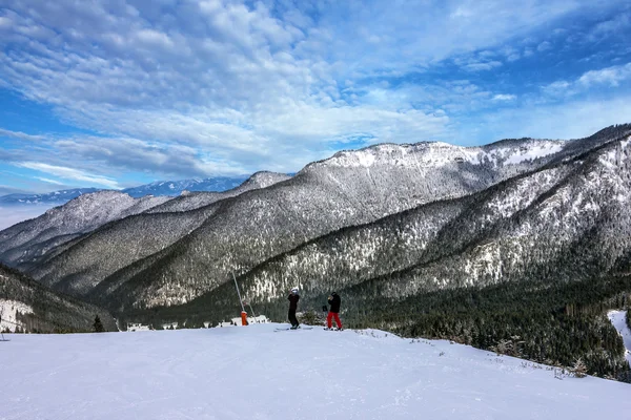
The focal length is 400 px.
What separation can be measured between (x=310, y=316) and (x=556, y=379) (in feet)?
62.2

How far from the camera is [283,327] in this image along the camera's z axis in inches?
930

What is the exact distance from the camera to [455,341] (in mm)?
23812

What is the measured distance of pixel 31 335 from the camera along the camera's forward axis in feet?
64.4

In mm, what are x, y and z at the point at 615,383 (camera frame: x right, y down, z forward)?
(10508, 6091, 13883)

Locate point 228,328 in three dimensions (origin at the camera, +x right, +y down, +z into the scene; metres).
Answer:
(-5.01, 6.83, 22.91)

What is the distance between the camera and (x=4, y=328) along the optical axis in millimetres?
76438

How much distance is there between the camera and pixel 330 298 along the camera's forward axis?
2347 cm

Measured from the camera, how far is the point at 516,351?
21516mm

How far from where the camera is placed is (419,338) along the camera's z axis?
78.0ft

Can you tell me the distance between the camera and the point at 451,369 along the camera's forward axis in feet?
47.8

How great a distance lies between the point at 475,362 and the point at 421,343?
4503 mm

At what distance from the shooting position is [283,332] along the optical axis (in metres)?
21.2

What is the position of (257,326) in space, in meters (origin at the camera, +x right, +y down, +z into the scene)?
(-3.51, 6.99, 23.86)
